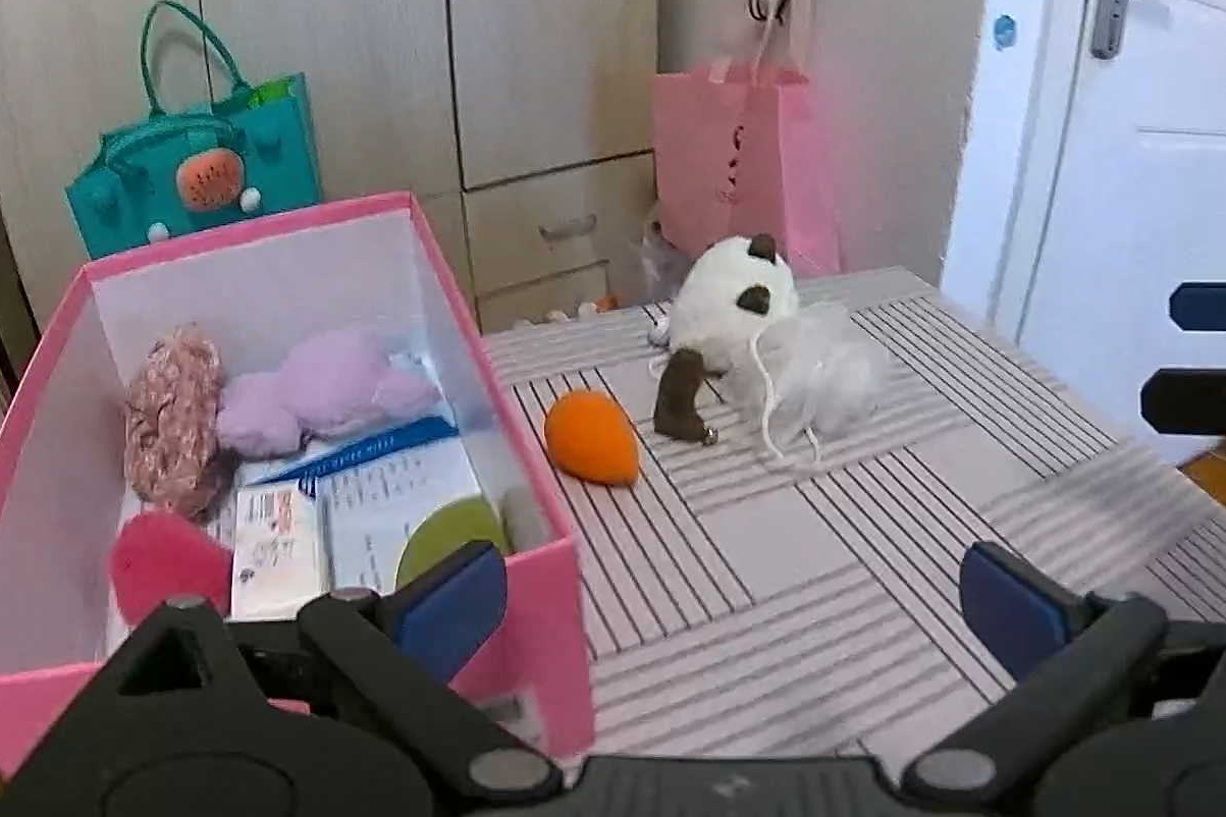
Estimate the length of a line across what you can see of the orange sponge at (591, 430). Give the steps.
True size ≈ 4.4 cm
Endpoints: (591, 390), (591, 483)
Apparent size = 483 - 390 = 93 px
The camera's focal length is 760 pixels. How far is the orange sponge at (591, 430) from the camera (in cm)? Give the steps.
Distance from the camera = focal length * true size / apparent size = 760 * 4.4 / 93 = 36.0 cm
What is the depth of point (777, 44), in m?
0.891
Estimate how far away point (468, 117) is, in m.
1.043
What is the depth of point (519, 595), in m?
0.182
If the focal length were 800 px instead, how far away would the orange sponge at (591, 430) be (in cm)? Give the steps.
Distance from the camera = focal length * true size / apparent size = 800 * 4.4 / 93 = 37.8 cm
